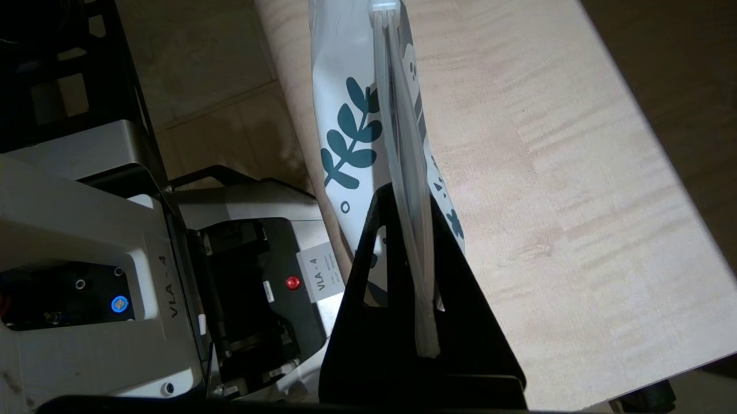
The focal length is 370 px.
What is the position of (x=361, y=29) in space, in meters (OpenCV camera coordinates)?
(-0.003, -0.061, 0.126)

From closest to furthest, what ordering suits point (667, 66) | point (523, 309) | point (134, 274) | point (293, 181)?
point (523, 309) → point (667, 66) → point (134, 274) → point (293, 181)

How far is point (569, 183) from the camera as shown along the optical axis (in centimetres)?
22.3

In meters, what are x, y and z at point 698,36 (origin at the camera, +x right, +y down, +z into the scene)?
(0.214, -0.112, 0.243)

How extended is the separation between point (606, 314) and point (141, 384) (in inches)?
12.19

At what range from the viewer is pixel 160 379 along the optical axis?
290mm

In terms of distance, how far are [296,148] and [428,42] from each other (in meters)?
0.807

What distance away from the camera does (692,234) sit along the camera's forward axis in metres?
0.214

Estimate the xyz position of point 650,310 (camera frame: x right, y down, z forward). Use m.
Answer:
(0.155, 0.057, 0.206)

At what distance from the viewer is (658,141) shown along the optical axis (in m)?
0.227

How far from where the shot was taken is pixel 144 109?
1.415 feet

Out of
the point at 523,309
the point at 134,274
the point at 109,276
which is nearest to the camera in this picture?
the point at 523,309

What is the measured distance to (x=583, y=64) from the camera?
0.788ft

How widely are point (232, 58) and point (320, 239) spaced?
68.4 cm

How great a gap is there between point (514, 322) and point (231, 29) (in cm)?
118.6

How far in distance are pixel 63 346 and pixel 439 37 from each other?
0.293 m

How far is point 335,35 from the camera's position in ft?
0.438

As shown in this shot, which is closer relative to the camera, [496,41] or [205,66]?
[496,41]

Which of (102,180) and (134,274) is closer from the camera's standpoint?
(134,274)

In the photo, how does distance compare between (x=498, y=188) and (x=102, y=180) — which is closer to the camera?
(x=498, y=188)

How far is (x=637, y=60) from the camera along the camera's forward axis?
0.787 feet

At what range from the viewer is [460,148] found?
230 mm

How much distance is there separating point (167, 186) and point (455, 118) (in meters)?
0.334
